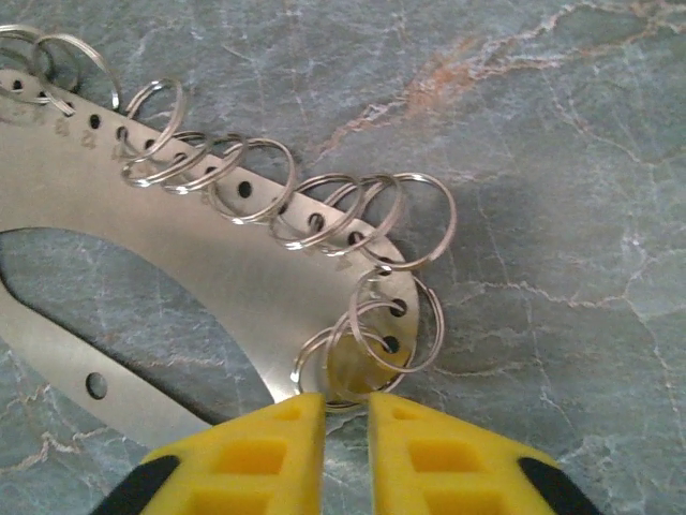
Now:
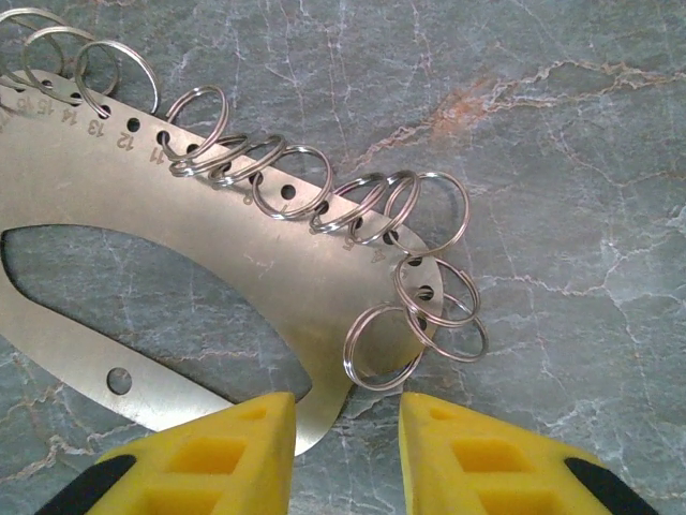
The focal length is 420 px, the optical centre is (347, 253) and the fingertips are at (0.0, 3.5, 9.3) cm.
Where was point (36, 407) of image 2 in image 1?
[30, 404]
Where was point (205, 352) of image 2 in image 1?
[173, 358]
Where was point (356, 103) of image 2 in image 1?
[319, 80]
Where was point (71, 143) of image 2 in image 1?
[42, 144]
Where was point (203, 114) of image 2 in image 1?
[161, 104]
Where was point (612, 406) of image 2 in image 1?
[632, 446]
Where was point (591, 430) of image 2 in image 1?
[602, 473]
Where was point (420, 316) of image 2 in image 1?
[392, 334]
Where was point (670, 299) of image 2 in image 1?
out of view
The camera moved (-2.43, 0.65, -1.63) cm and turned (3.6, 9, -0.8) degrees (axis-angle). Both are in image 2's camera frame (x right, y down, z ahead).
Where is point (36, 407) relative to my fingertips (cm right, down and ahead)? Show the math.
Same point in image 1: (30, 404)
Lens distortion: small
With the camera's turn undone = (30, 404) rotated by (-3.6, -9, 0.8) degrees = (-103, 455)
Parallax in x = -103 - 36 = -139 px
Pixels from centre = -103 - 347 = -450 px
Depth = (focal length * move right - pixels from centre * move ahead) / parallax = (420 * (-2.43) - (-450) * (-1.63)) / (-139) = (-1020.6 - 733.5) / (-139) = -1754.1 / (-139) = 12.6 cm
Right of the camera = (x - centre x) * depth / focal length = (36 - 347) * 12.6 / 420 = -9.3 cm
Down from the camera = (y - centre y) * depth / focal length = (407 - 253) * 12.6 / 420 = 4.6 cm
Offset = (right, down, depth) - fingertips = (-9.3, 4.6, 12.6) - (0.0, 3.5, 9.3) = (-9.3, 1.1, 3.3) cm
If I closed now, would that point be between the fingertips? no
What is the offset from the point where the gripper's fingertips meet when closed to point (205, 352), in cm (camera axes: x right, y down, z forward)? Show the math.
Same point in image 1: (173, 358)
Lens distortion: small
With the camera's turn undone = (173, 358) rotated by (-3.6, -9, 0.8) degrees = (83, 394)
Parallax in x = 83 - 205 = -122 px
Pixels from centre = 83 - 347 = -264 px
Depth = (focal length * move right - pixels from centre * move ahead) / parallax = (420 * (-2.43) - (-264) * (-1.63)) / (-122) = (-1020.6 - 430.32) / (-122) = -1450.92 / (-122) = 11.9 cm
Right of the camera = (x - centre x) * depth / focal length = (205 - 347) * 11.9 / 420 = -4.0 cm
Down from the camera = (y - centre y) * depth / focal length = (352 - 253) * 11.9 / 420 = 2.8 cm
Offset = (right, down, depth) - fingertips = (-4.0, 2.8, 11.9) - (0.0, 3.5, 9.3) = (-4.0, -0.7, 2.6) cm
If I closed now, would that point be between the fingertips? no
